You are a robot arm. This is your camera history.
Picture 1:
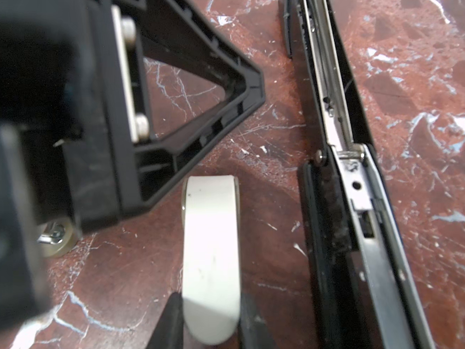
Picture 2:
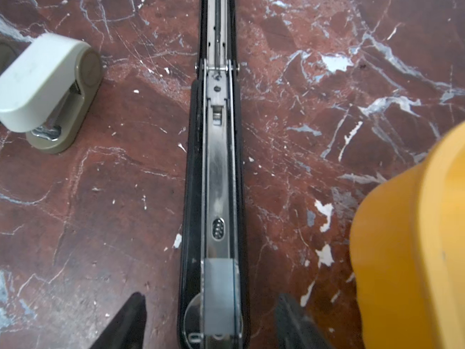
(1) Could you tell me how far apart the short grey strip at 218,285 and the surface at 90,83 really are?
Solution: 136 mm
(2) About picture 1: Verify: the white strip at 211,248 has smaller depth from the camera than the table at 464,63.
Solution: yep
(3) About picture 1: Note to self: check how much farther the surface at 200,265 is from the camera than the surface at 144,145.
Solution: 30 mm
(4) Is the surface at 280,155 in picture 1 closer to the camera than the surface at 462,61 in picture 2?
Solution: yep
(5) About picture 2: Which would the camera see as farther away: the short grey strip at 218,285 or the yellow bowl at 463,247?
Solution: the yellow bowl
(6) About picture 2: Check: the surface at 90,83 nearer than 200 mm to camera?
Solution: yep
